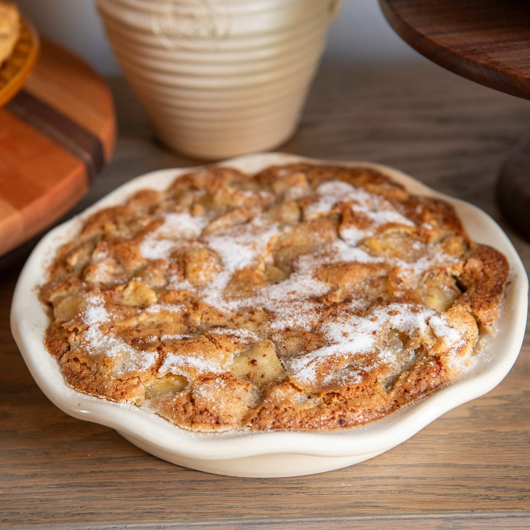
[request] Tell me the distance from the viewpoint to the pie in baking dish at (272, 300). Give it in millimeters. Roughly is fine. Tell me briefly.
[reply] Estimated at 496 millimeters.
[request] Guess how far the spot at pixel (221, 63) is from the lens. Give it in millimeters. Roughly is fine. Tell me briefly.
[reply] It's about 618 millimeters away.
[request] Order the spot at pixel (249, 95) and the spot at pixel (337, 425) by distance to the camera: which is closest? Tell me briefly.
[reply] The spot at pixel (337, 425) is in front.
[request] how far away is the spot at pixel (246, 263) from the camera in this shot
Give it in millimeters. Roughly is fine. Tell me briefly.
[reply] Its depth is about 520 millimeters.
[request] Measure the spot at pixel (246, 263) to the pie in baking dish at (272, 300), straight line. Give it in millimeters. Roughly is fine. Tell me briefly.
[reply] 34 millimeters or so.
